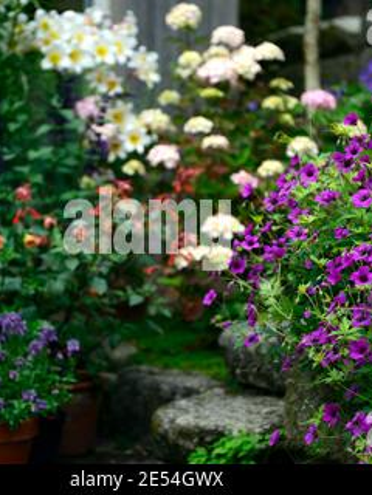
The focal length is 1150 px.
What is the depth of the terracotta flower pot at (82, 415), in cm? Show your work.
Endpoints: (86, 373), (75, 456)
Real size ≈ 34.8 cm
Size in the image = √((86 - 75)² + (456 - 373)²) = 84 px
Depth = focal length × real size / size in the image = 1150 × 34.8 / 84 = 476.4 cm
